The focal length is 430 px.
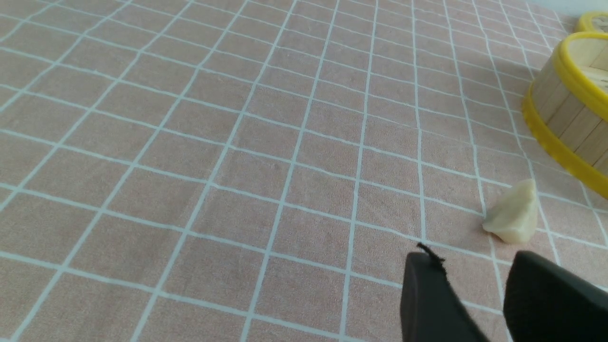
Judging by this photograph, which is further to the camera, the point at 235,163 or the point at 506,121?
the point at 506,121

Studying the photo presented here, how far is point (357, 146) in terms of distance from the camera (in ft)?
1.167

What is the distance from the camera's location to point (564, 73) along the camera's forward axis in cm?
38.1

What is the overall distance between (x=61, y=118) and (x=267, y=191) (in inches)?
5.81

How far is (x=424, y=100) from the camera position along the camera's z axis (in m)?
0.437

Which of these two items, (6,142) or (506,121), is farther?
(506,121)

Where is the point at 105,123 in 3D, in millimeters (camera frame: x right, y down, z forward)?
(-140, -37, 300)

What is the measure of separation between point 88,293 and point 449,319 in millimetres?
191

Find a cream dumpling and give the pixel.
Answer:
(514, 216)

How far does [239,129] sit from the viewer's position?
0.335m

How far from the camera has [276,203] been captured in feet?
0.949

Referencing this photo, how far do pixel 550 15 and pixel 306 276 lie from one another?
73.2 cm

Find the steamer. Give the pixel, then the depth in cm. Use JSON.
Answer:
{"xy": [565, 109], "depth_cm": 37.7}

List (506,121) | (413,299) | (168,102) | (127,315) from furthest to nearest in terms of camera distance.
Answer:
(506,121) → (168,102) → (127,315) → (413,299)

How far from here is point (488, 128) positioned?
0.429 metres

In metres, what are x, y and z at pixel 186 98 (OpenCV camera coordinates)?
(-0.097, -0.063, 0.344)

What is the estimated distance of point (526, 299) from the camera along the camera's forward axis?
0.104 meters

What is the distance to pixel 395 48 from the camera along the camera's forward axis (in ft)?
1.683

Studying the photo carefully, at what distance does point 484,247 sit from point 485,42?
1.288ft
